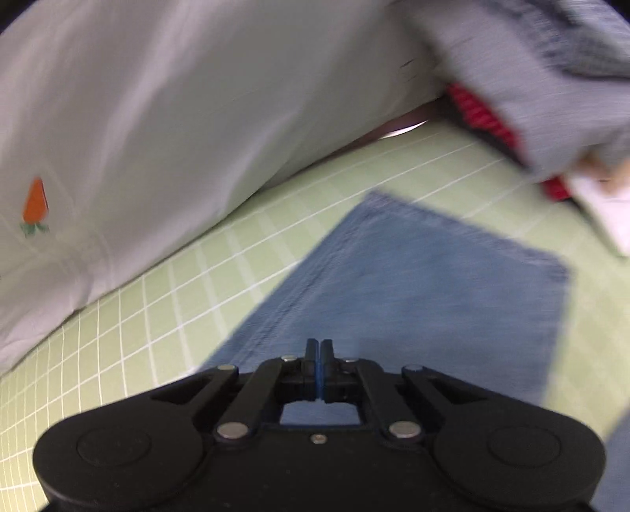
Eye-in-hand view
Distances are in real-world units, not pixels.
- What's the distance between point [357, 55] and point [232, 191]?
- Roughly 208mm in a straight line.
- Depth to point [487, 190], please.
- 274mm.
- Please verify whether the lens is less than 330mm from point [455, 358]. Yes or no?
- Yes
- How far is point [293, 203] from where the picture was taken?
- It's roughly 316mm from the lens.
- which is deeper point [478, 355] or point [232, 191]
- Point [232, 191] is farther.
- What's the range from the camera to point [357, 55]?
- The camera is 254mm from point [357, 55].
